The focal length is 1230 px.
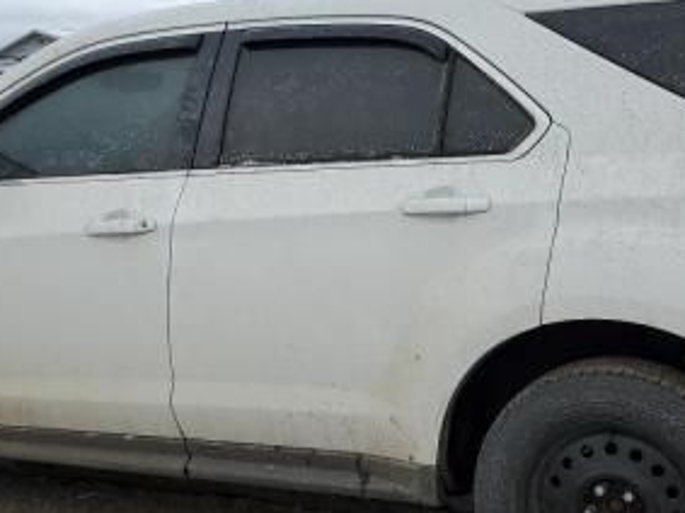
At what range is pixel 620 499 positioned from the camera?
127 inches

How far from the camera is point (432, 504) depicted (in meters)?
3.52

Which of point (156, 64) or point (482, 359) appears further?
point (156, 64)

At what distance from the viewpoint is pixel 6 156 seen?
414 cm

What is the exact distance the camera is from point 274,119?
3.71 m

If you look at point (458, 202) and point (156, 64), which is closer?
point (458, 202)

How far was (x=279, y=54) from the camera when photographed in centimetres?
375

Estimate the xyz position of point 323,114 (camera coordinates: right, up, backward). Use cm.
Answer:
(-6, 42, -364)

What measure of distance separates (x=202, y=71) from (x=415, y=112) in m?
0.75

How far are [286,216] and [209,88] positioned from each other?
0.55 m

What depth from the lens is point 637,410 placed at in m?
3.15

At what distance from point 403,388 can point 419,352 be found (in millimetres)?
123

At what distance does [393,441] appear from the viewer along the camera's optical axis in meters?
3.49

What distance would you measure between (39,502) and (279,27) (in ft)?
6.90

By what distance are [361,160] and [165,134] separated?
703mm

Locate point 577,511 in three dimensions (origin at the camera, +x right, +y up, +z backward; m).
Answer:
(0.64, -0.69, -3.30)

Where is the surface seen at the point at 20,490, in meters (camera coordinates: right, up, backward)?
(-1.26, -0.92, -4.83)

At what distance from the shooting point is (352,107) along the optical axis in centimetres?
360

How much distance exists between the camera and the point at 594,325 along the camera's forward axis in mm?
3281

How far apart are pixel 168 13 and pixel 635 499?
2.12 m
